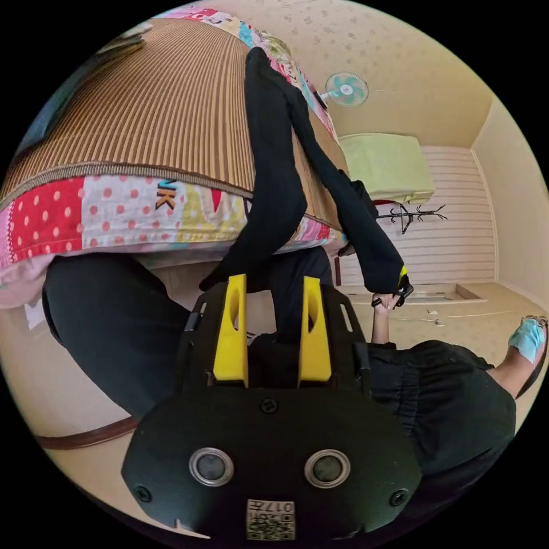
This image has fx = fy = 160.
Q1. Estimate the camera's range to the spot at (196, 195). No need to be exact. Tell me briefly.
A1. Roughly 17 cm.

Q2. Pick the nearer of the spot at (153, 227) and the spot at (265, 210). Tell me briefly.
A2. The spot at (153, 227), I think.

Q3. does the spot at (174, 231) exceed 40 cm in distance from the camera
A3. no

